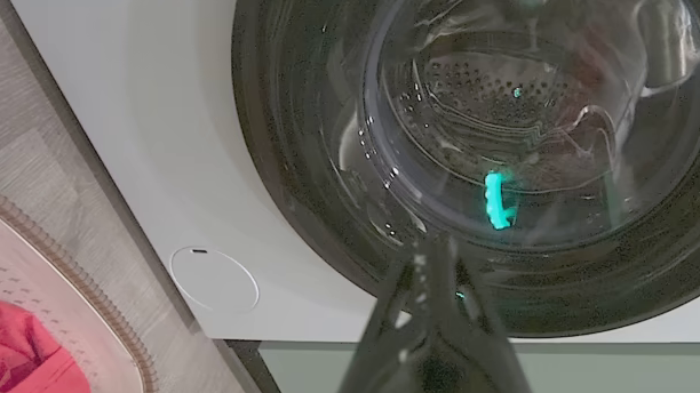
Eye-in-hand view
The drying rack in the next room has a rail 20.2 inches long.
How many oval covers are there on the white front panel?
There is one oval cover on the panel.

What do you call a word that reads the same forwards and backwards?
A palindrome

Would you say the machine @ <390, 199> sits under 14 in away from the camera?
no

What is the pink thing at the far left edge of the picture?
It looks like a pink laundry basket with something red inside.

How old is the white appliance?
Can't tell from the photo.

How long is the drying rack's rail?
20.2 inches

